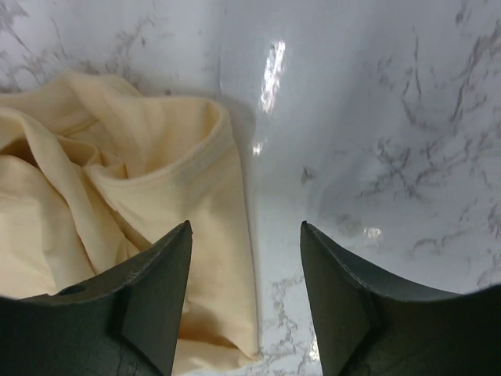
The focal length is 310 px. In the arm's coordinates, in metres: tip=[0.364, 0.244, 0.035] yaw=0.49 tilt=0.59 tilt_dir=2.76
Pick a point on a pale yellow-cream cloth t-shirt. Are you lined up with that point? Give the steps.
Pale yellow-cream cloth t-shirt: pixel (106, 164)
Going straight down, the gripper lands at: (261, 211)
Gap right in the picture ≈ -0.095 m
Gap up in the picture ≈ 0.018 m
Picture right, in the arm's axes = (cos(yaw), sin(yaw)) = (cos(0.49), sin(0.49)) = (0.882, 0.471)
Picture up, in the arm's axes = (-sin(yaw), cos(yaw)) = (-0.471, 0.882)
Move = gap right × picture right + gap up × picture up = -0.095 × (0.882, 0.471) + 0.018 × (-0.471, 0.882) = (-0.092, -0.029) m
Target = tip + move = (0.364, 0.244) + (-0.092, -0.029) = (0.272, 0.215) m
Distance to move = √((-0.092)² + (-0.029)²) = 0.096 m
Lined up (within 0.02 m)? 0.096 ≥ 0.02, so no
